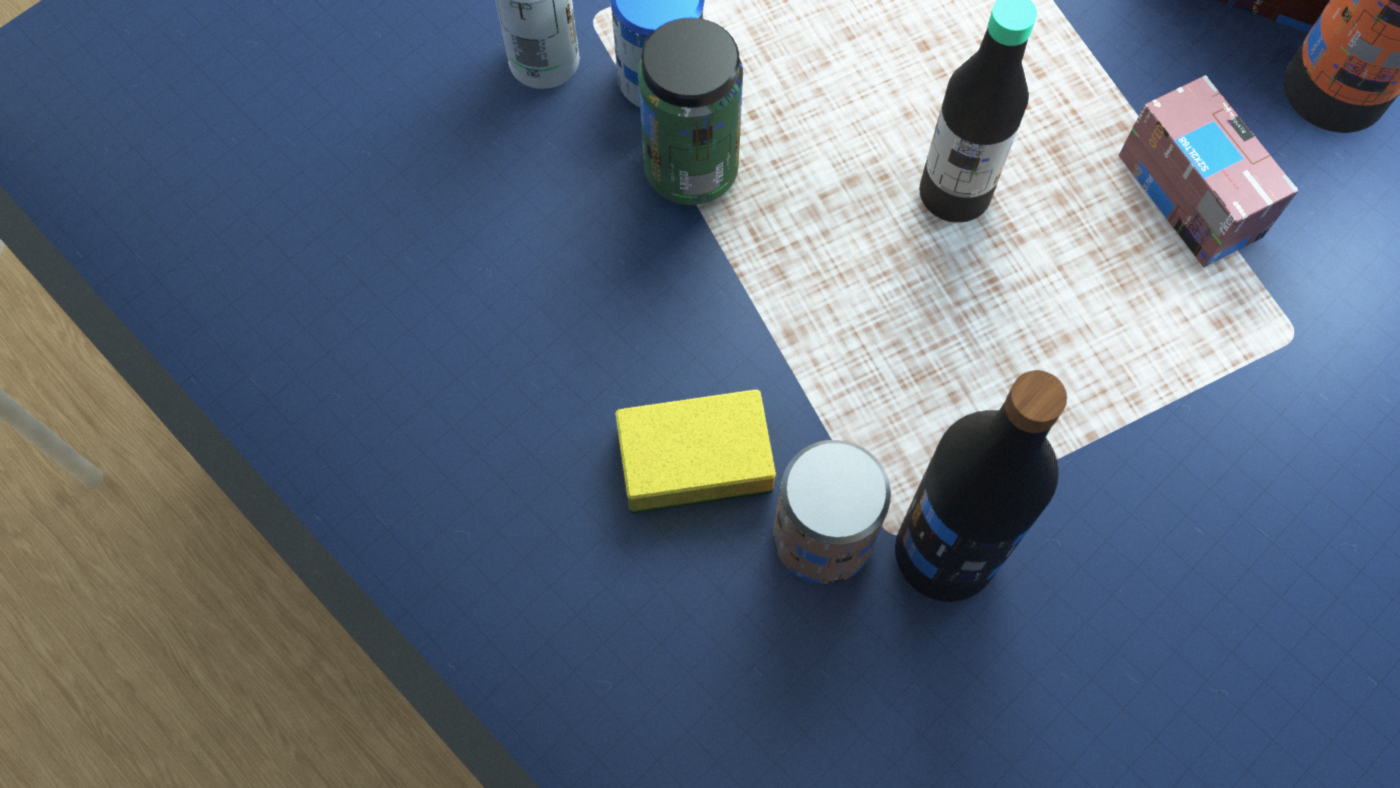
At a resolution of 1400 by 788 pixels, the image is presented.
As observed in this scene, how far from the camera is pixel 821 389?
1.068 m

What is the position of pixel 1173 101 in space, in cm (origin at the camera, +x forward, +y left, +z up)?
(108.1, -37.1, 22.9)

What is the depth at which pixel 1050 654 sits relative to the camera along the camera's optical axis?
0.989 meters

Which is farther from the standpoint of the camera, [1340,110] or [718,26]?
[1340,110]

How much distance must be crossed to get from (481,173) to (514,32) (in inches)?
4.62

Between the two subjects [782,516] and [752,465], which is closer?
[782,516]

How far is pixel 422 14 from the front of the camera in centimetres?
120.4

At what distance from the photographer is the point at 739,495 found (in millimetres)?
1029

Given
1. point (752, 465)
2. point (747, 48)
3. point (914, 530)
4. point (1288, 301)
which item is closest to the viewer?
point (914, 530)

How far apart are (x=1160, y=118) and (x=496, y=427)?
56.9cm

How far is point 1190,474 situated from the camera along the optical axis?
1042mm

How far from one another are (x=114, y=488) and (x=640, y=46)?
1269mm

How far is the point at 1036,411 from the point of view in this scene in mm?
737

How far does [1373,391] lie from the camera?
1.068m

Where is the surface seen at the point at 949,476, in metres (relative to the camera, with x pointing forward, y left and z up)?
(0.832, -0.151, -0.050)

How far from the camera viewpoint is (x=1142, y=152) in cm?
111.4

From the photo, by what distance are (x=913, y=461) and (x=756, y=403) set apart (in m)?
0.130
